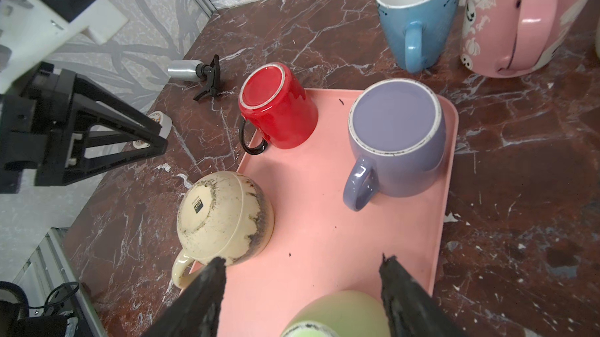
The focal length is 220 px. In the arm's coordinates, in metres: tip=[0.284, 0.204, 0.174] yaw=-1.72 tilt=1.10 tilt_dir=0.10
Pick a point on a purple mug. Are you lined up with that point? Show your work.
Purple mug: pixel (397, 132)
Spot straight below the gripper: (372, 282)
Gap right in the picture: about 0.055 m
Gap up in the picture: about 0.094 m
Picture right, in the arm's axes = (cos(yaw), sin(yaw)) = (cos(-1.72), sin(-1.72)) = (-0.149, -0.989)
Picture up, in the arm's axes = (-sin(yaw), cos(yaw)) = (0.989, -0.149)
Move = gap right * picture right + gap up * picture up = 0.055 * (-0.149, -0.989) + 0.094 * (0.989, -0.149) = (0.085, -0.068) m
New position = tip + move = (0.284, 0.204) + (0.085, -0.068) = (0.369, 0.136) m
Distance to move = sqrt(0.085^2 + (-0.068)^2) = 0.109 m
Lined up (within 0.02 m)? 0.109 >= 0.02, so no
